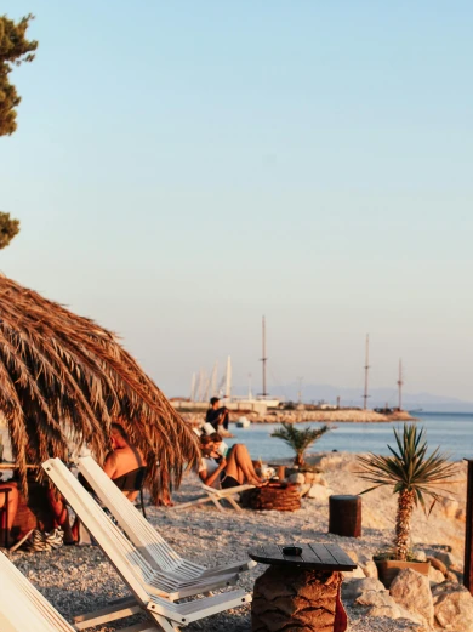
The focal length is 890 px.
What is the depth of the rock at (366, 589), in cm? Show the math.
Edge pixels: (341, 592), (387, 592)
Physical size ≈ 38.7 cm
Size in pixels = 387 - 341 = 46 px
Depth = focal length * physical size / size in pixels = 890 * 38.7 / 46 = 748.8 cm
